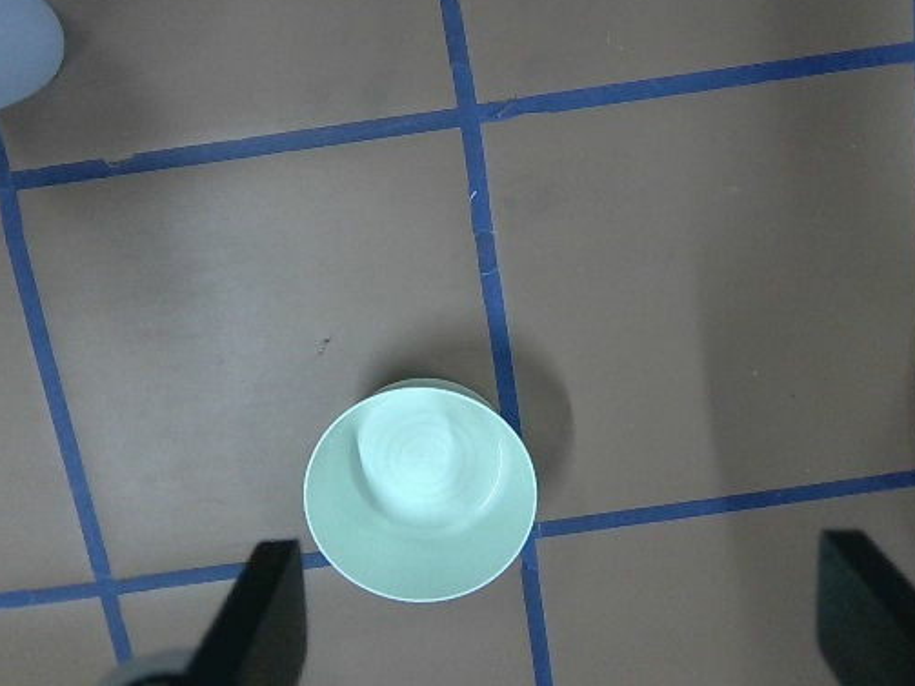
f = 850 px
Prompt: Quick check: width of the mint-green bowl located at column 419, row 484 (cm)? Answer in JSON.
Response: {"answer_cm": 12}

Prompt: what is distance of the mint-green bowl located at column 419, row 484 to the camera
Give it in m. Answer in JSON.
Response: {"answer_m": 0.48}

